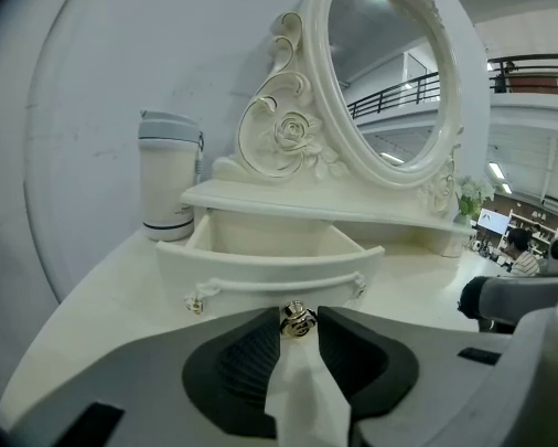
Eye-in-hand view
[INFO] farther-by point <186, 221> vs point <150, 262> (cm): 5.6
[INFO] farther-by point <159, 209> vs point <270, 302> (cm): 10.4
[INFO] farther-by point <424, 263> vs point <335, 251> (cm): 10.9
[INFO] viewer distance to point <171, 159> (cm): 19.8
